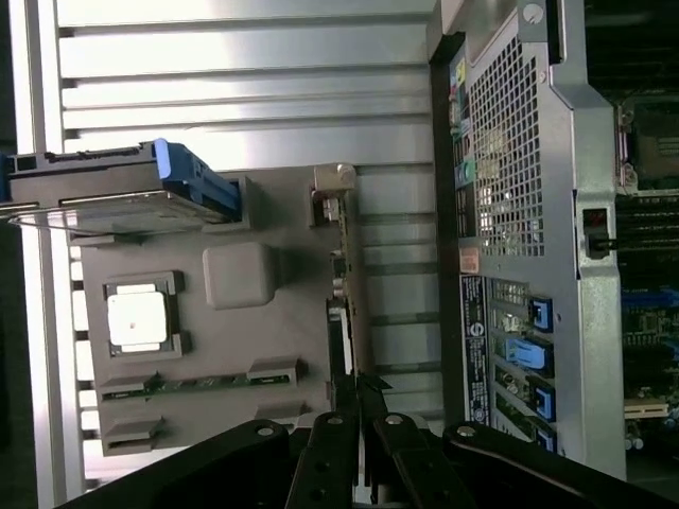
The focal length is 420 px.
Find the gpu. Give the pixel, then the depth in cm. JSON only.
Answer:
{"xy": [346, 264], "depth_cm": 24.8}

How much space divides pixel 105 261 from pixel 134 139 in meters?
0.099

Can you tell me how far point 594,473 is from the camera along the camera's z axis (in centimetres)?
8.1

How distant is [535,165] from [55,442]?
0.394 m

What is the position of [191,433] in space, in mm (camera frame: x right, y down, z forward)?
(-115, 136, 324)

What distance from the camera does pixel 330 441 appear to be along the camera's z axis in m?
0.093

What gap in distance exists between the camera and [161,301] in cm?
30.8

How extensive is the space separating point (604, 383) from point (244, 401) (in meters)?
0.246

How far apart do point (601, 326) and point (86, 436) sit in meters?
0.367

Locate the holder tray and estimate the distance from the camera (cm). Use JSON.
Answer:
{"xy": [239, 278], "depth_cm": 18.5}

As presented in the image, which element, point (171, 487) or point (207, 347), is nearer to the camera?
point (171, 487)

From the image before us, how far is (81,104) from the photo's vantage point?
32.9cm

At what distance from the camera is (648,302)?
315 mm

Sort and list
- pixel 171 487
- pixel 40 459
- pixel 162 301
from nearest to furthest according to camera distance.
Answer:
pixel 171 487 < pixel 162 301 < pixel 40 459

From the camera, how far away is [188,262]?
324 mm

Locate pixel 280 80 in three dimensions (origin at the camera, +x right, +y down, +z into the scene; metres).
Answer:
(-0.046, -0.142, 0.330)

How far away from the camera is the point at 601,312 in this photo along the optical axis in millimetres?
164

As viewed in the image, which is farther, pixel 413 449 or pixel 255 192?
pixel 255 192

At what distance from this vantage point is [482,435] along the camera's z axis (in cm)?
10.0
